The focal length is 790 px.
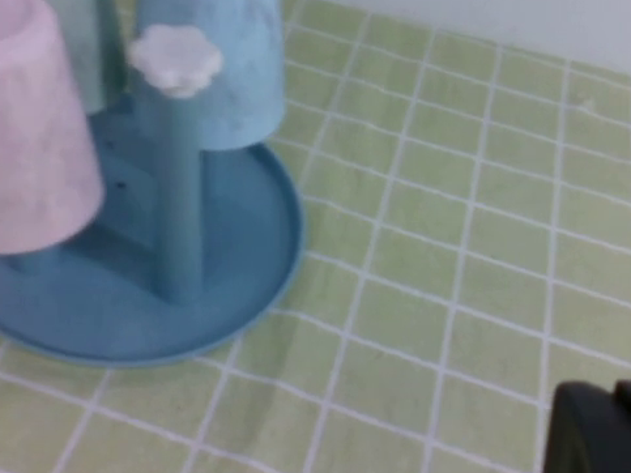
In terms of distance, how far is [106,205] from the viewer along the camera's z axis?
1.366ft

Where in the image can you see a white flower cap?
[175, 59]

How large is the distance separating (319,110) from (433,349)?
182 mm

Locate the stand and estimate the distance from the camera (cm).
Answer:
(250, 230), 42.1 cm

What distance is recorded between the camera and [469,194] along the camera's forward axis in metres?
0.475

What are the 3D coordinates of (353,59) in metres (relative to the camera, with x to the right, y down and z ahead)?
(0.026, -0.122, 0.543)

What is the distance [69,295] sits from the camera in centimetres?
37.5

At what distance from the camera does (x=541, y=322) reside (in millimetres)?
419

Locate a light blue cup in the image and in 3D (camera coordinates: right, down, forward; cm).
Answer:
(210, 21), at (-4.3, -8.9, 32.7)

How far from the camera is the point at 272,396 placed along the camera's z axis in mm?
362

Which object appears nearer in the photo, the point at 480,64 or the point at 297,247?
the point at 297,247

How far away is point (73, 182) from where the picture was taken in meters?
0.313

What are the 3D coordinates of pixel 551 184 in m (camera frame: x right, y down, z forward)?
(0.145, -0.032, 0.492)

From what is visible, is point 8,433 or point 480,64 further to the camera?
point 480,64

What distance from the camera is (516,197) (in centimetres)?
47.9

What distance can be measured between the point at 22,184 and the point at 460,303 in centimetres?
22.9

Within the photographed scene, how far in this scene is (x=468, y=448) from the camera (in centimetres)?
36.3

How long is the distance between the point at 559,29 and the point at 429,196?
0.196 metres

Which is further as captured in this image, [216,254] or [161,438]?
[216,254]
